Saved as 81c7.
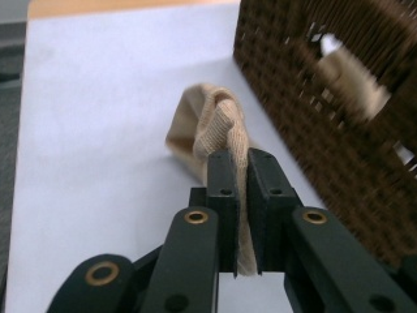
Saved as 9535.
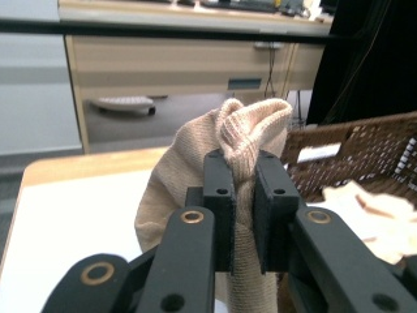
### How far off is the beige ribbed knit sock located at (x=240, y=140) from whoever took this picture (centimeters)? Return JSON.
{"value_cm": 10.7}

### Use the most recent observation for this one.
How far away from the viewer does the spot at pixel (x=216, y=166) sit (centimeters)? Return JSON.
{"value_cm": 9.7}

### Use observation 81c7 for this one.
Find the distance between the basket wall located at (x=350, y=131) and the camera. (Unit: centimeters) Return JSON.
{"value_cm": 16.3}

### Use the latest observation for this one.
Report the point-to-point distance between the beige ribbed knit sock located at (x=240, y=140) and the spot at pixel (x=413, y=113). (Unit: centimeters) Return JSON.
{"value_cm": 45.4}

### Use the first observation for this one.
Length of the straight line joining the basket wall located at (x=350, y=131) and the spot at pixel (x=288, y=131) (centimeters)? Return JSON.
{"value_cm": 6.3}

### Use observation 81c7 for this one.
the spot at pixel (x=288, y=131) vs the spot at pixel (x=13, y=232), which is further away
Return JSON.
{"value": "spot at pixel (x=288, y=131)"}

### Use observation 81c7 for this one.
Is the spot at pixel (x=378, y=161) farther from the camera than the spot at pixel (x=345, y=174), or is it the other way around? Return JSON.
{"value": "spot at pixel (x=345, y=174)"}

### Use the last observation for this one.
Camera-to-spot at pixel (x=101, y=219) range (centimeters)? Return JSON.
{"value_cm": 35.2}

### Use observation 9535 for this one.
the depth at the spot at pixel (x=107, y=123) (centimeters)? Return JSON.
{"value_cm": 187.3}

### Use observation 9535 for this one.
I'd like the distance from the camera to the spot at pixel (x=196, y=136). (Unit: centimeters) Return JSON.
{"value_cm": 12.5}

